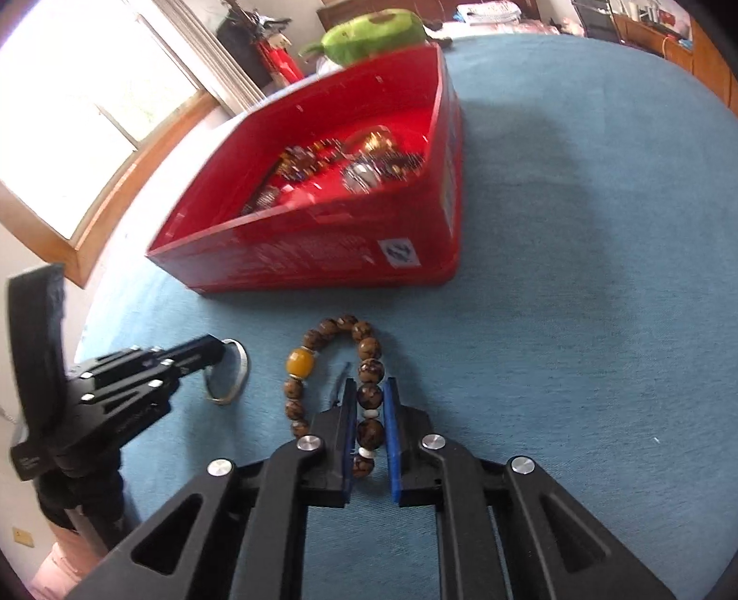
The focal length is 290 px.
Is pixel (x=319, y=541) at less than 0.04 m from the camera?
nope
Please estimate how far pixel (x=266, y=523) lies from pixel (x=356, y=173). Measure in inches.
approx. 8.0 in
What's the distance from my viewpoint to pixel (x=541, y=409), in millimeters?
approx. 102 mm
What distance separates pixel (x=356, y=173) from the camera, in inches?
approx. 7.6 in
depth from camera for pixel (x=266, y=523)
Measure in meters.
approx. 0.044 m
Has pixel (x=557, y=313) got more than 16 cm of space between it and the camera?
nope
